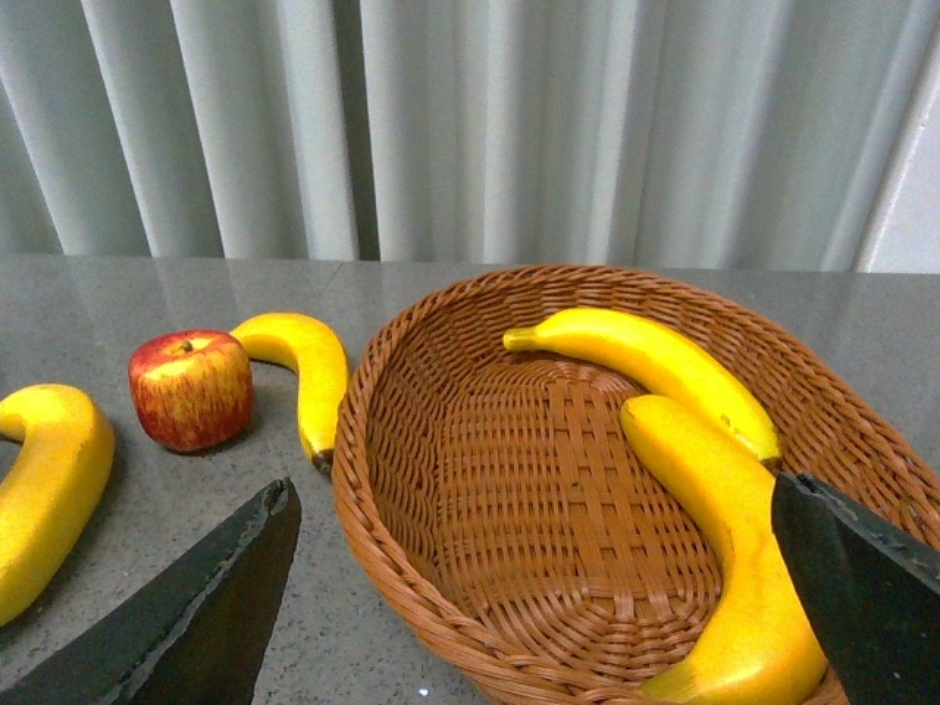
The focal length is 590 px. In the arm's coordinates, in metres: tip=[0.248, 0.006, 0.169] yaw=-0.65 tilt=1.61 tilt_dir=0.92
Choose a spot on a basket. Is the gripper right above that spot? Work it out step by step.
Basket: at (504, 517)
Spot straight below the gripper: below the image
Error right in the image ≈ 0.004 m
Error up in the image ≈ 0.145 m
Image right, in the arm's axes = (cos(yaw), sin(yaw)) = (cos(-0.65), sin(-0.65)) = (0.796, -0.605)
Image up, in the arm's axes = (-sin(yaw), cos(yaw)) = (0.605, 0.796)
Move = error right × image right + error up × image up = 0.004 × (0.796, -0.605) + 0.145 × (0.605, 0.796) = (0.091, 0.113) m
Goal = tip + move = (0.248, 0.006) + (0.091, 0.113) = (0.339, 0.119) m
Distance to move = √(0.091² + 0.113²) = 0.145 m
Lined up (within 0.02 m)? 0.145 ≥ 0.02, so no
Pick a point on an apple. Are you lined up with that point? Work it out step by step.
Apple: at (191, 375)
Spot straight below the gripper: below the image
Error right in the image ≈ -0.171 m
Error up in the image ≈ 0.210 m
Image right, in the arm's axes = (cos(yaw), sin(yaw)) = (cos(-0.65), sin(-0.65)) = (0.796, -0.605)
Image up, in the arm's axes = (-sin(yaw), cos(yaw)) = (0.605, 0.796)
Move = error right × image right + error up × image up = -0.171 × (0.796, -0.605) + 0.210 × (0.605, 0.796) = (-0.009, 0.271) m
Goal = tip + move = (0.248, 0.006) + (-0.009, 0.271) = (0.239, 0.277) m
Distance to move = √((-0.009)² + 0.271²) = 0.271 m
Lined up (within 0.02 m)? 0.271 ≥ 0.02, so no
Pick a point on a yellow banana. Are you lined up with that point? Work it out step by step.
Yellow banana: at (53, 485)
Spot straight below the gripper: below the image
Error right in the image ≈ -0.214 m
Error up in the image ≈ 0.140 m
Image right, in the arm's axes = (cos(yaw), sin(yaw)) = (cos(-0.65), sin(-0.65)) = (0.796, -0.605)
Image up, in the arm's axes = (-sin(yaw), cos(yaw)) = (0.605, 0.796)
Move = error right × image right + error up × image up = -0.214 × (0.796, -0.605) + 0.140 × (0.605, 0.796) = (-0.086, 0.241) m
Goal = tip + move = (0.248, 0.006) + (-0.086, 0.241) = (0.162, 0.247) m
Distance to move = √((-0.086)² + 0.241²) = 0.256 m
Lined up (within 0.02 m)? 0.256 ≥ 0.02, so no
